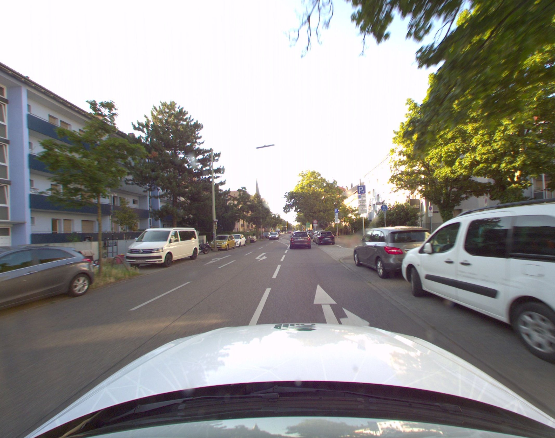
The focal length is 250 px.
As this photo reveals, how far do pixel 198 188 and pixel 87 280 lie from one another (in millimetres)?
16558

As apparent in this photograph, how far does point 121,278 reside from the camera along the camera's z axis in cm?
960

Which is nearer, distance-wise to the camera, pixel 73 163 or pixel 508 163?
pixel 73 163

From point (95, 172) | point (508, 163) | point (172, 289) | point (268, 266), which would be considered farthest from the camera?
point (508, 163)

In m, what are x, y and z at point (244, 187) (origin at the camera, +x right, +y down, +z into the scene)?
(-4.52, -4.30, 35.74)

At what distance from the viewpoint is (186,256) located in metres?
15.0

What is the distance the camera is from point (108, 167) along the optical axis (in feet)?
31.8

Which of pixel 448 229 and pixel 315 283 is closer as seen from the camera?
pixel 448 229

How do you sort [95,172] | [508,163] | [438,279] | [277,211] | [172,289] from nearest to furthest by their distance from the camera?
[438,279] < [172,289] < [95,172] < [508,163] < [277,211]

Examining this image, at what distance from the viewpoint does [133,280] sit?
982 cm

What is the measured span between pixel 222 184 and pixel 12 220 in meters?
16.7

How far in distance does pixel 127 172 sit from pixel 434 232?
11514 mm

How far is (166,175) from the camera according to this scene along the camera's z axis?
2270 cm

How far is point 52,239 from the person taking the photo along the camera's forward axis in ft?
64.9

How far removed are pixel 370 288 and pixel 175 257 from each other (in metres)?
10.7

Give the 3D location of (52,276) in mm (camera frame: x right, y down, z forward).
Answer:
(-5634, 1448, 6636)

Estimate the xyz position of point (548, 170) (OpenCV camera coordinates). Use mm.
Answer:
(13302, -2338, 11654)

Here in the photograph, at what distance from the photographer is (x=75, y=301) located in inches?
273

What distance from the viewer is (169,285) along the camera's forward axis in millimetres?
8171

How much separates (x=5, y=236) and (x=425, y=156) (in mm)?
25432

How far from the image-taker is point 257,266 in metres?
10.9

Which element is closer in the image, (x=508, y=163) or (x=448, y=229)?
(x=448, y=229)

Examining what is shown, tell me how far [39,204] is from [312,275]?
2121cm
